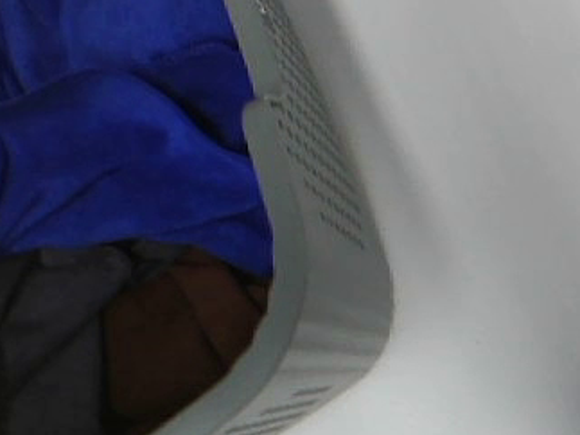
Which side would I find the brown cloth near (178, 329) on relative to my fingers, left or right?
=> Left
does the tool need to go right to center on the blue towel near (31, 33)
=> No
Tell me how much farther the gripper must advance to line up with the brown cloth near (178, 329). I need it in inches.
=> Approximately 9.4 in
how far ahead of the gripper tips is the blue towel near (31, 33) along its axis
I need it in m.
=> Approximately 0.331 m
